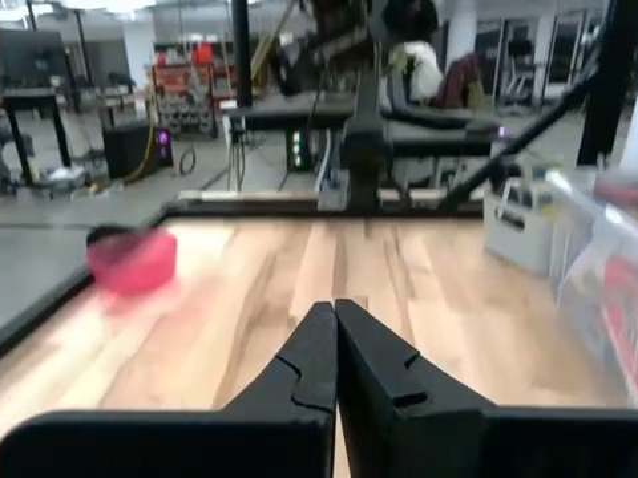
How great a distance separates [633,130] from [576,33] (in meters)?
1.320

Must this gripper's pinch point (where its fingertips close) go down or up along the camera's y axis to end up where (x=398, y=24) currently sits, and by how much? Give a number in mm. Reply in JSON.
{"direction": "up", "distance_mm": 234}

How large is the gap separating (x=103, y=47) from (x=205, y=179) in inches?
67.84

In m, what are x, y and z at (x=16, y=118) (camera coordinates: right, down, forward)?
(-2.831, -1.128, 3.829)

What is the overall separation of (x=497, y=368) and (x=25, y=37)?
4.870 m

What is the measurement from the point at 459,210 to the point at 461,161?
1.795 feet

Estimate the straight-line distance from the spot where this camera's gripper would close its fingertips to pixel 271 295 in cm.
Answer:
41.9

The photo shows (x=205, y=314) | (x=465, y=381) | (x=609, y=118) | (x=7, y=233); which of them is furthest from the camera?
(x=7, y=233)

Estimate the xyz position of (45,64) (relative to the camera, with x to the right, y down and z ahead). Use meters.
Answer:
(-2.640, -1.692, 3.978)

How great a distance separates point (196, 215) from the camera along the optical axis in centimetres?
81.0

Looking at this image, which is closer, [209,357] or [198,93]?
[209,357]

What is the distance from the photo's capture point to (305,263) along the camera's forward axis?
603mm

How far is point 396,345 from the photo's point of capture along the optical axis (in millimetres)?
79

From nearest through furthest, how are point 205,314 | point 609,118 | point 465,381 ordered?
point 465,381 → point 205,314 → point 609,118

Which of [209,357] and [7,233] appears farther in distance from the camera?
[7,233]

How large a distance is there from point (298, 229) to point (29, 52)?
4.456 meters

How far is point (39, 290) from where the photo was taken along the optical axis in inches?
94.55

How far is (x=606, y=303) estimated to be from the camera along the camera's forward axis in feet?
1.164

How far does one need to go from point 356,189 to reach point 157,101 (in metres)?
4.632

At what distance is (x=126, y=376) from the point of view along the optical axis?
1.247 feet

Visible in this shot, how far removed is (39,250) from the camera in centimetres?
293.9

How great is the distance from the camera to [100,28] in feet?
14.042

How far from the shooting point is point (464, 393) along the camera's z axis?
0.208ft

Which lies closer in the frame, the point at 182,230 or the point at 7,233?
the point at 182,230

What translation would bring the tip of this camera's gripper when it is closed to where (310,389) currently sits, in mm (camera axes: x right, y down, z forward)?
(-4, 2, -47)

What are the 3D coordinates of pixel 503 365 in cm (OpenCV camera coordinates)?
(16.4, 11.4, 39.3)

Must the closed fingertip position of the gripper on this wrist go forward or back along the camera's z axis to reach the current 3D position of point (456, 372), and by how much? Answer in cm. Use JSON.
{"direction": "forward", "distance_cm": 27.3}
